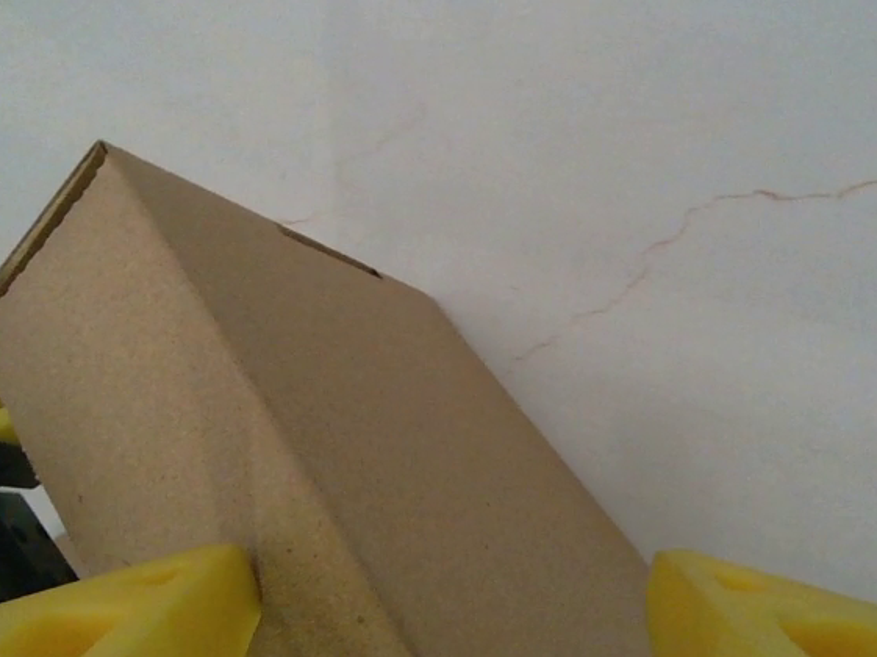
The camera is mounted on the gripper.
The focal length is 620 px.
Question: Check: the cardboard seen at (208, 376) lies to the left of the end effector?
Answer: yep

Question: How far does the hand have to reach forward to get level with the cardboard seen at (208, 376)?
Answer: approx. 0.021 metres

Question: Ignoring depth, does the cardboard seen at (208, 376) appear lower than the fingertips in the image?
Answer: nope

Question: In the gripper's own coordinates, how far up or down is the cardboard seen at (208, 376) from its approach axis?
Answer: 0.023 metres up

